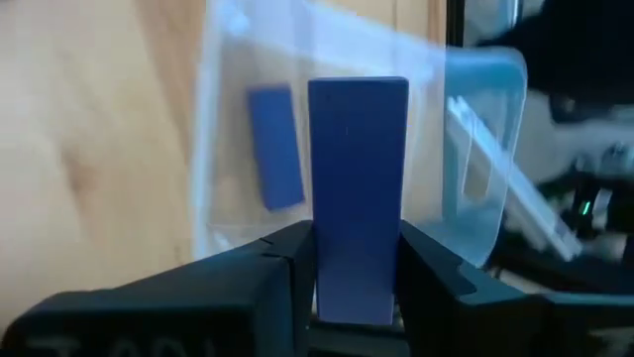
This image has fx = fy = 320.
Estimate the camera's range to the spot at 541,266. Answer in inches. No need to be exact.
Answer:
The range from the camera to the spot at 541,266 is 9 in.
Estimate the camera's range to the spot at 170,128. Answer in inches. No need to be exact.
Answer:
The range from the camera to the spot at 170,128 is 7 in.
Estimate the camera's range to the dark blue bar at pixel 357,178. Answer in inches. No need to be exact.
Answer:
The range from the camera to the dark blue bar at pixel 357,178 is 3 in.
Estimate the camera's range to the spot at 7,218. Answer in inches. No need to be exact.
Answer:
The range from the camera to the spot at 7,218 is 6 in.
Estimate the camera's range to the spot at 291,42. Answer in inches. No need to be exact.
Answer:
The range from the camera to the spot at 291,42 is 8 in.
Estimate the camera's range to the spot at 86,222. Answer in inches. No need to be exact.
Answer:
The range from the camera to the spot at 86,222 is 7 in.
